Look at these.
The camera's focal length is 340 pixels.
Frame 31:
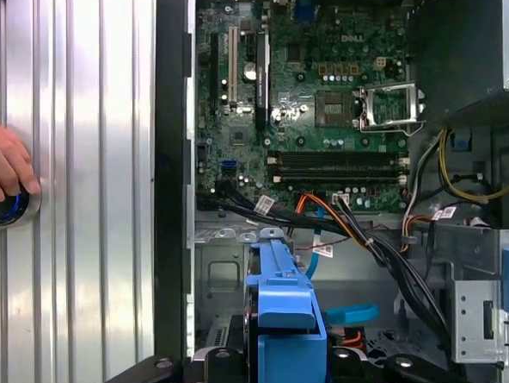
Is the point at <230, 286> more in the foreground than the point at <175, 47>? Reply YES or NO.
NO.
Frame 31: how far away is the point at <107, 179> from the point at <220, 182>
~152 mm.
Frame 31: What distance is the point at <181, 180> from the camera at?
~234 mm.
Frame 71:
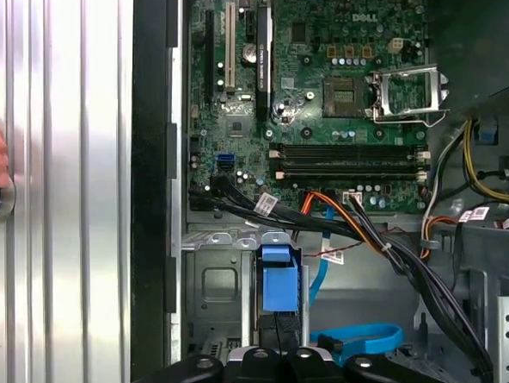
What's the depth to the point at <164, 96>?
~191 mm.
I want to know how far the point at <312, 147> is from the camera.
~343 mm.
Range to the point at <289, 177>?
~336 mm.
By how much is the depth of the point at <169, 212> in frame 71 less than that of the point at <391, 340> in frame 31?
194 mm.
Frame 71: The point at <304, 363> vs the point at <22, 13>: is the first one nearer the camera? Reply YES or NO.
YES.
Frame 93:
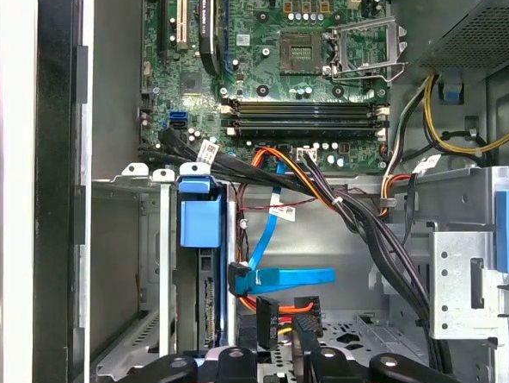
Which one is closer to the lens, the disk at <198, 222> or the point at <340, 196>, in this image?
The disk at <198, 222>.
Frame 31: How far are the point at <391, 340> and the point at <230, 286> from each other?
~196 mm.
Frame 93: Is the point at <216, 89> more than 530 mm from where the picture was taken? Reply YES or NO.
NO.
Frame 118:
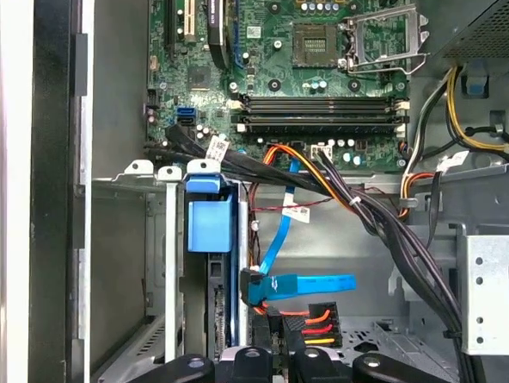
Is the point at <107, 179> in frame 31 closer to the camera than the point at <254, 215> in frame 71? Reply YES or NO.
NO.
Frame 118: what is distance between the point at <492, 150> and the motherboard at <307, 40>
~184 mm.
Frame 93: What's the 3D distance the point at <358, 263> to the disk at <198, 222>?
~217 mm.
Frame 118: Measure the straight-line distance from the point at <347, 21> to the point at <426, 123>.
~121 mm.
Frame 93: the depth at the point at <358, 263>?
~350 mm.
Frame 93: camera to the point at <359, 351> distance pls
~270 mm.
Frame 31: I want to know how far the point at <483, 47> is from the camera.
~281 mm.
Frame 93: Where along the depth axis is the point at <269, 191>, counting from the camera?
~349 mm.
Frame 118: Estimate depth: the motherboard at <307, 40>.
~323 mm.
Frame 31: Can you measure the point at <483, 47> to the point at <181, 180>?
~267 mm.
